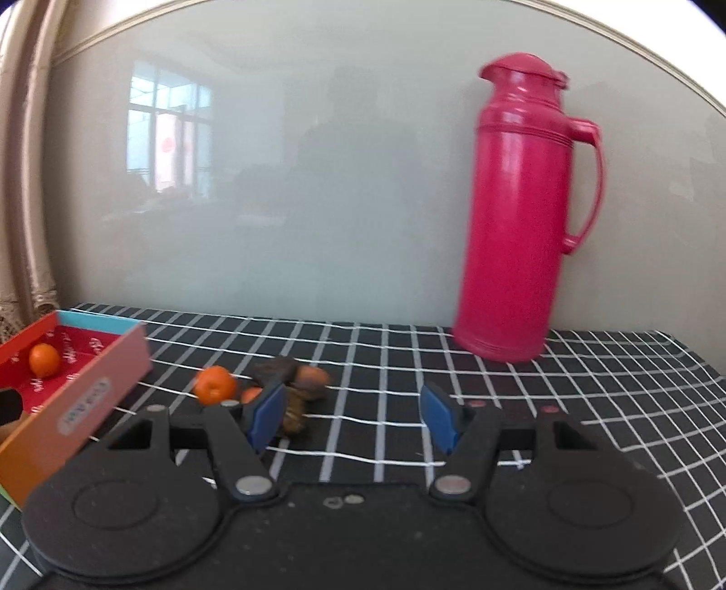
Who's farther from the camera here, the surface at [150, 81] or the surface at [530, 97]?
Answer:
The surface at [150, 81]
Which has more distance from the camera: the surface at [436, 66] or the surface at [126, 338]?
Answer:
The surface at [436, 66]
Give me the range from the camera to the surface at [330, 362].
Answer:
Approximately 37 centimeters
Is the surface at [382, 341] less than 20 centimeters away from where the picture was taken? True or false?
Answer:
False
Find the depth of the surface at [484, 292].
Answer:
Approximately 38 centimeters
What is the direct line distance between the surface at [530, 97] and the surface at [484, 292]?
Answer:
Approximately 24 centimeters
